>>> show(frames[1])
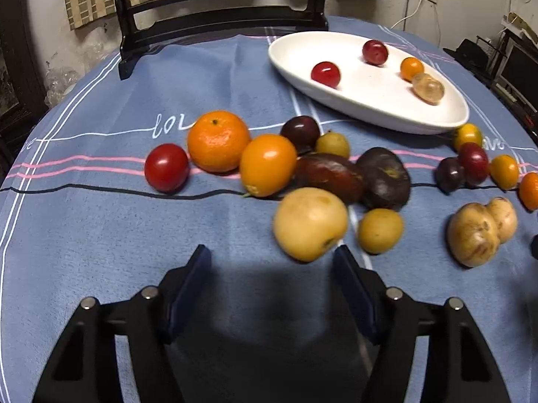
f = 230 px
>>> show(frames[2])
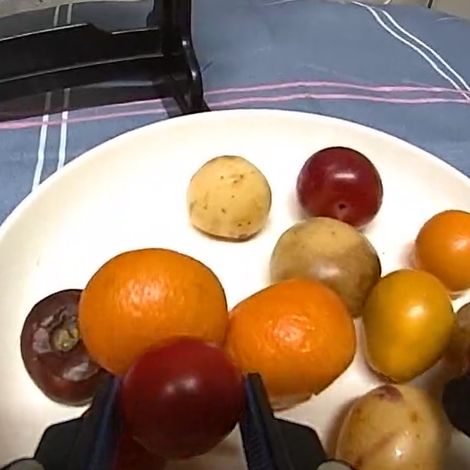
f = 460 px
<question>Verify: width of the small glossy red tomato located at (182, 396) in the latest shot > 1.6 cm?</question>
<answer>yes</answer>
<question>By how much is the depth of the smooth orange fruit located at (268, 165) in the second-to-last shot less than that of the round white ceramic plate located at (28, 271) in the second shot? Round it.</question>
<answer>6 cm</answer>
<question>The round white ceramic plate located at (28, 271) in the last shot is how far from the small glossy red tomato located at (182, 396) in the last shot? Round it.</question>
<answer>approximately 11 cm</answer>
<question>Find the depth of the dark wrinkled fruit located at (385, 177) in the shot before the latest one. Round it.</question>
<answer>approximately 13 cm</answer>
